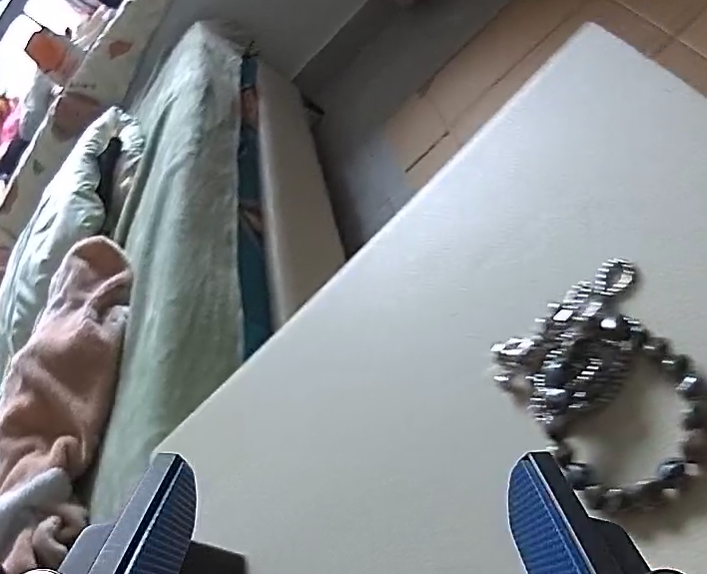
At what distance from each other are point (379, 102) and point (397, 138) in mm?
203

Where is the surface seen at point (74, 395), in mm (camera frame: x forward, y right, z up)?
(593, -293, -112)

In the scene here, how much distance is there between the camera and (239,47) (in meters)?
1.514

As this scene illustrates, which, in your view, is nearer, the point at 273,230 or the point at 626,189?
the point at 626,189

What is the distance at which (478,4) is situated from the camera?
1360 millimetres

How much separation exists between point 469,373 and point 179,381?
375mm

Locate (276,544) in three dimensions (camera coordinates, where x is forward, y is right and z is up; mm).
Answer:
(299, -40, -134)

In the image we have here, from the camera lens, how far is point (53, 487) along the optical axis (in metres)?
0.509

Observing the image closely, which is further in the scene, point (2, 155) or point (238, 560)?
point (2, 155)

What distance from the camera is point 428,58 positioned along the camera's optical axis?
142.4 cm

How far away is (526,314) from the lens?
0.809 feet

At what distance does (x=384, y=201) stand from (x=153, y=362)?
776 millimetres

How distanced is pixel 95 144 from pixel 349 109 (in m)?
0.749

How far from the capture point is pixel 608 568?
7.6 centimetres

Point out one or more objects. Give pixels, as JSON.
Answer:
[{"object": "bracelets", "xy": [614, 390]}]

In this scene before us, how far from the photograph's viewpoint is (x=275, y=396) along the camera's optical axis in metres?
0.367

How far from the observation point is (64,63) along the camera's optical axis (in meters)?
1.720

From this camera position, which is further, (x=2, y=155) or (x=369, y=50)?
(x=2, y=155)
